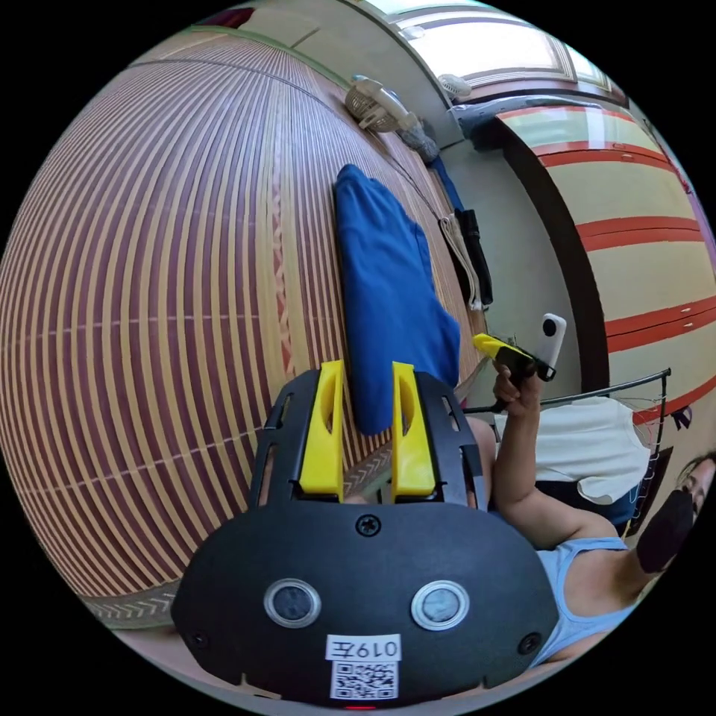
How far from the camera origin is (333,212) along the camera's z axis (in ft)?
1.066

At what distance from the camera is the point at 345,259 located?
30.8cm

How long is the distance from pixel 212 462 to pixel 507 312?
8.421ft

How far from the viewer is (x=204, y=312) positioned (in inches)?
6.11

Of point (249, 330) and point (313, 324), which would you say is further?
point (313, 324)

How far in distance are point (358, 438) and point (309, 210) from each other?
0.374 m

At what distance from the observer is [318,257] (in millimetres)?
284

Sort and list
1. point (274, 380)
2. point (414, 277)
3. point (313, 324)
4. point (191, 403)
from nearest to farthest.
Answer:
point (191, 403)
point (274, 380)
point (313, 324)
point (414, 277)

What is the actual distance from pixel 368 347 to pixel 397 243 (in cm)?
28.4

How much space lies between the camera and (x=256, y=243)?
0.201 m

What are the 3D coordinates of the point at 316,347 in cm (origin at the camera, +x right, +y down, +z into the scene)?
(-6.1, -2.5, 27.1)

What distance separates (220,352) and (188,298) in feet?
0.192

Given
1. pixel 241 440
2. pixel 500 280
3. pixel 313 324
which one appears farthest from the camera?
pixel 500 280

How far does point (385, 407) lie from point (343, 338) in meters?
0.123

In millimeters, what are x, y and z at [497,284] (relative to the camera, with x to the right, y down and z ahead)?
(1482, -897, 1920)

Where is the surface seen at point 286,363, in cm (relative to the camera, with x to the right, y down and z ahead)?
(-8.7, -0.3, 23.1)

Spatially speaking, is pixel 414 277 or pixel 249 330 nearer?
pixel 249 330

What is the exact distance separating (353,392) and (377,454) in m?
0.131

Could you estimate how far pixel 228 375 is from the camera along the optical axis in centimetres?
17.3

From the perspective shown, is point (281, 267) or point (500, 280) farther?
point (500, 280)

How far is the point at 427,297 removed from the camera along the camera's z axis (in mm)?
493

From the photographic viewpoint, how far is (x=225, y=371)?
17.1 centimetres

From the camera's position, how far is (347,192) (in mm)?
319
